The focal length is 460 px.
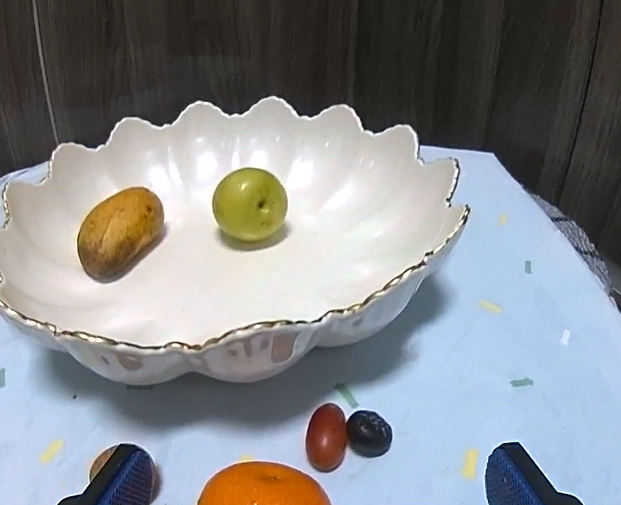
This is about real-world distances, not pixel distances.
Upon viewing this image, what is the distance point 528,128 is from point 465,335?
0.308m

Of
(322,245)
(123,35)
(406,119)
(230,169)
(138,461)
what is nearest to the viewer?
(138,461)

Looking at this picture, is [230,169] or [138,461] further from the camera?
[230,169]

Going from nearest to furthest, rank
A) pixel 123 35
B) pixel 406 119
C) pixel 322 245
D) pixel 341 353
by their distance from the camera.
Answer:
pixel 341 353 → pixel 322 245 → pixel 123 35 → pixel 406 119

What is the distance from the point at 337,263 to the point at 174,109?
40.3 centimetres

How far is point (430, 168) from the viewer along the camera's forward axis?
0.282m

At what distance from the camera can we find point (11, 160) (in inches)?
18.89

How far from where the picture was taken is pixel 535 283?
0.907 feet

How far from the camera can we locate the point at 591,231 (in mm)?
400

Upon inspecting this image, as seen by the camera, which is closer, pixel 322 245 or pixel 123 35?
pixel 322 245

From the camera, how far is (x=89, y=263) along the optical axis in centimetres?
26.1

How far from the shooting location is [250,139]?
37.1 cm

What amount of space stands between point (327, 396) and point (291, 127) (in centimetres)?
23.4

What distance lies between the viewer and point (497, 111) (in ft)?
1.532

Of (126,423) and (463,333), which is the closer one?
(126,423)

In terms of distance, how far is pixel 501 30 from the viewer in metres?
0.423

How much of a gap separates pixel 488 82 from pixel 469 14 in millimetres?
86

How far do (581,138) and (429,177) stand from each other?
0.227m

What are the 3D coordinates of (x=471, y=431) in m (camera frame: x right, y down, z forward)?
(0.073, 0.079, 0.185)

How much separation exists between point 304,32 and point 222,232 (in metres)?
0.428

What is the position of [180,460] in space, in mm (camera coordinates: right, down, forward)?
(-57, 88, 175)

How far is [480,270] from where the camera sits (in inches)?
11.36

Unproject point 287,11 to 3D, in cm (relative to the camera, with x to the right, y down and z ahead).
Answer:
(-3.3, -34.1, 57.7)
